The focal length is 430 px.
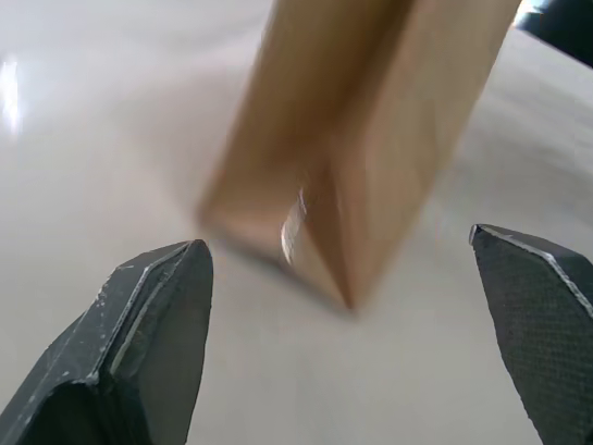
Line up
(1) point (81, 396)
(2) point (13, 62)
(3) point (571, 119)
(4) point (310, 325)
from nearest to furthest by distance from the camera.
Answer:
(1) point (81, 396) < (4) point (310, 325) < (2) point (13, 62) < (3) point (571, 119)

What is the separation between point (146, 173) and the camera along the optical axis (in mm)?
206

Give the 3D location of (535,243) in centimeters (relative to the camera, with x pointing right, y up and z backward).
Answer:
(4.5, -0.4, -8.0)

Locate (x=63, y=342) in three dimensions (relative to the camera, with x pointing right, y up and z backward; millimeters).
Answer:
(-33, -17, -61)

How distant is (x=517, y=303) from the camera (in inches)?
3.22

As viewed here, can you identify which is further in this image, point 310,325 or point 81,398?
point 310,325

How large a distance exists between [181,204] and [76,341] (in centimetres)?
14.1

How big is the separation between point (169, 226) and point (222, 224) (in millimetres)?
23

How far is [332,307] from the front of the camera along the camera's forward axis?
0.179 metres

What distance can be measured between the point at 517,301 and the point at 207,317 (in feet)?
0.204

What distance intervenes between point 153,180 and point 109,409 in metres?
0.160

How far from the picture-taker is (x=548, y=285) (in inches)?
2.81

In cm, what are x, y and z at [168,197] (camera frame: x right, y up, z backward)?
(-5.9, 1.2, -19.8)

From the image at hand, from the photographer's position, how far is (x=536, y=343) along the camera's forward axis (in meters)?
0.075

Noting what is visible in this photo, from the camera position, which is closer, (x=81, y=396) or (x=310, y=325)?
(x=81, y=396)

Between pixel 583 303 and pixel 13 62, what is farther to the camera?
pixel 13 62

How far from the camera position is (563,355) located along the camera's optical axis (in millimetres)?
68

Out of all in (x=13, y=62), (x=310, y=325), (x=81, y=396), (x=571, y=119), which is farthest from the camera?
(x=571, y=119)

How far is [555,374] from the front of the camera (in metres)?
0.070

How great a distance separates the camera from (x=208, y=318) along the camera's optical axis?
0.303ft

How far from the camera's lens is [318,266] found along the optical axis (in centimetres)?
19.2

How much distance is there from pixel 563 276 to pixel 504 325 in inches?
0.88

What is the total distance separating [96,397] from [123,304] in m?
0.014
